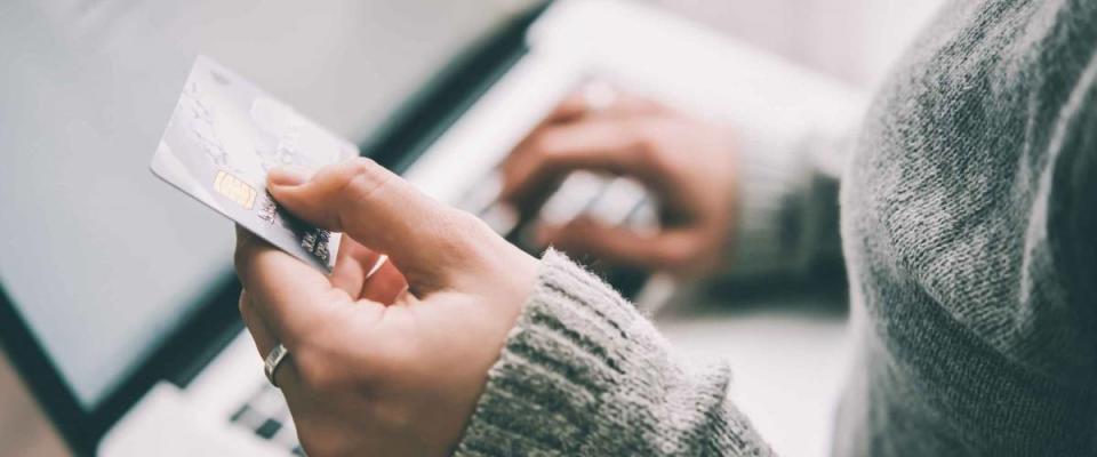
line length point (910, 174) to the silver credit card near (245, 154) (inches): 8.9
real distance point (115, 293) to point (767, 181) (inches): 12.2
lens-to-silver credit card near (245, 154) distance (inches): 15.7
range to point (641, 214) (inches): 23.2
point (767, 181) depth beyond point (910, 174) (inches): 7.2
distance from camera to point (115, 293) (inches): 17.2
